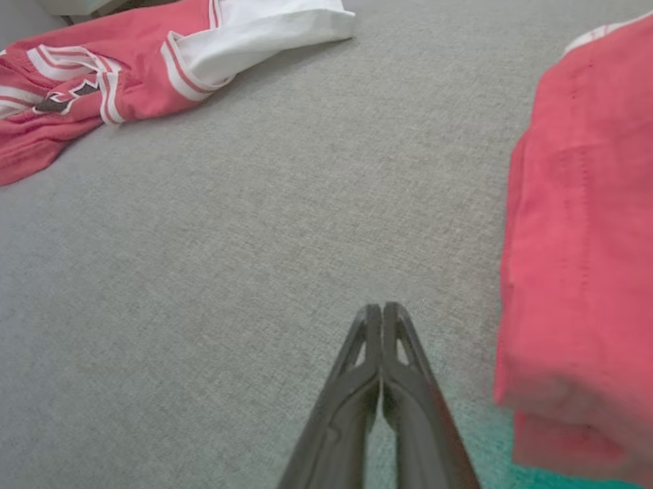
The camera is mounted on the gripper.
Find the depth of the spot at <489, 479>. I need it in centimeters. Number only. 9.8
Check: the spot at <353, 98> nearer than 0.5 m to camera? yes
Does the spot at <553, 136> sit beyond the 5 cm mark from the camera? yes
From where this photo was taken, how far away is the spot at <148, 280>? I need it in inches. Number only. 8.0
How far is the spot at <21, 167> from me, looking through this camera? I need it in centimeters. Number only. 33.5
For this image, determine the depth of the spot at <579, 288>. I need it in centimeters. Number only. 7.9
